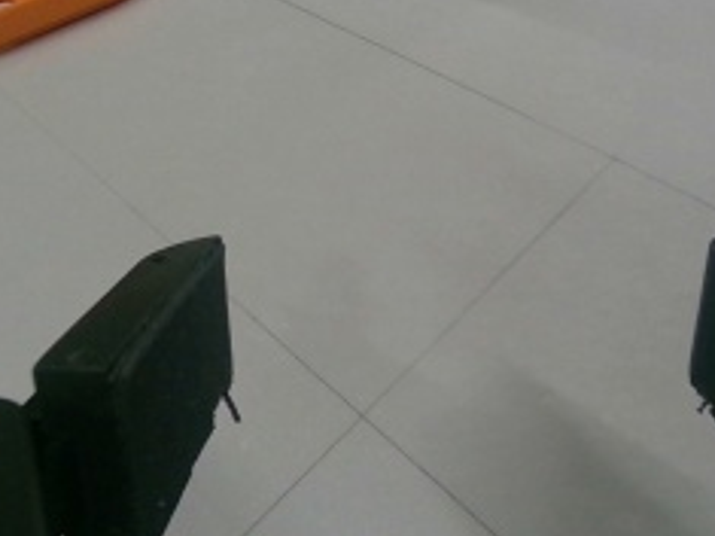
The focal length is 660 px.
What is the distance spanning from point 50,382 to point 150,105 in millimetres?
171

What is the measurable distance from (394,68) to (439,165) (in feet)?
0.151

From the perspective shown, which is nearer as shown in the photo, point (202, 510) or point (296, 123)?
point (202, 510)

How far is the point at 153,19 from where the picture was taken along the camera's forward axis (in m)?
0.250

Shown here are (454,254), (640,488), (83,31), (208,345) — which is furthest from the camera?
(83,31)

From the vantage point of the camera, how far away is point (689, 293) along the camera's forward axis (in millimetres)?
143

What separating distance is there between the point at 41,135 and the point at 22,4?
0.197 feet

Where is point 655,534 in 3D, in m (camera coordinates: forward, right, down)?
(0.117, 0.054, 0.048)

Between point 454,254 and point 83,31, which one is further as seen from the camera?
point 83,31

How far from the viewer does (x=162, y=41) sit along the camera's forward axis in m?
0.241

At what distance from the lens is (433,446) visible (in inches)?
5.34

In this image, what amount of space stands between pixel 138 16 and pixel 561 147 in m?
0.171

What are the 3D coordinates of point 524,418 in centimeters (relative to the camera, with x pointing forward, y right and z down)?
(13.5, 3.4, 3.1)

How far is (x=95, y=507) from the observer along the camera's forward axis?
0.069m

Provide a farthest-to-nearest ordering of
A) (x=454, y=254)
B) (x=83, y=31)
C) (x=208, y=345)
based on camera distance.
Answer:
1. (x=83, y=31)
2. (x=454, y=254)
3. (x=208, y=345)

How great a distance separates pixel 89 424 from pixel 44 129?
7.29 inches

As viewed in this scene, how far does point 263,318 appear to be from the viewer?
16.3 cm

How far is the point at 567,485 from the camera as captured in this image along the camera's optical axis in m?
0.125

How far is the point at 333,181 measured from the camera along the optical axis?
0.184m

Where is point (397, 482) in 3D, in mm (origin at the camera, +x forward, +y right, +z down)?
(133, 8, 43)

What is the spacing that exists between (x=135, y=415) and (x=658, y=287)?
0.388ft

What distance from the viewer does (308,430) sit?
143 millimetres

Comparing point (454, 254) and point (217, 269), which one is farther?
point (454, 254)
